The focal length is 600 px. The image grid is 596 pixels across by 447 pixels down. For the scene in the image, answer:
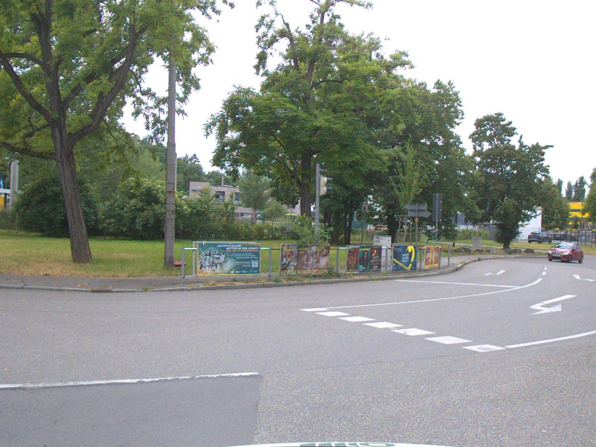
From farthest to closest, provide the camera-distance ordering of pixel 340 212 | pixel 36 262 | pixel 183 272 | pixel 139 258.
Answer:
1. pixel 340 212
2. pixel 139 258
3. pixel 36 262
4. pixel 183 272

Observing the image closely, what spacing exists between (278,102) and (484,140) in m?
39.0

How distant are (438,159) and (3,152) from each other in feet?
107

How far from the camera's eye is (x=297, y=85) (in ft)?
76.8

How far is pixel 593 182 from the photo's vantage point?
6388 centimetres

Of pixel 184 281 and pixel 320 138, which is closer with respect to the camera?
pixel 184 281

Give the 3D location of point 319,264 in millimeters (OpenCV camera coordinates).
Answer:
(662, 1229, 18812)

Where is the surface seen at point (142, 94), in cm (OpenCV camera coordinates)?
(-585, -462, 2278)

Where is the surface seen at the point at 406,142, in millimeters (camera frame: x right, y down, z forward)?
(7445, -5304, 41209)

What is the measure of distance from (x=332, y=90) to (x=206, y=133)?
5.49 metres

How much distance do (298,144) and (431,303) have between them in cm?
1317

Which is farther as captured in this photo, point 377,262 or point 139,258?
point 139,258

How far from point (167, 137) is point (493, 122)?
40.5m

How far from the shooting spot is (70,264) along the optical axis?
769 inches

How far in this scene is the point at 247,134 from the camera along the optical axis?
23177mm

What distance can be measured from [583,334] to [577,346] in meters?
1.21

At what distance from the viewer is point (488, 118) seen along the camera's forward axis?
55684 mm

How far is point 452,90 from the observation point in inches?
1722

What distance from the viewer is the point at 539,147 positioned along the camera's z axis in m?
52.1

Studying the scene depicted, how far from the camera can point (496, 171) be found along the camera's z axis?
2219 inches

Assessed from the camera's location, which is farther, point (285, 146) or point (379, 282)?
point (285, 146)

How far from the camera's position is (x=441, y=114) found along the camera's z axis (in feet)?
138

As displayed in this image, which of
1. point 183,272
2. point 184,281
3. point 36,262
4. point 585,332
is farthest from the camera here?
point 36,262
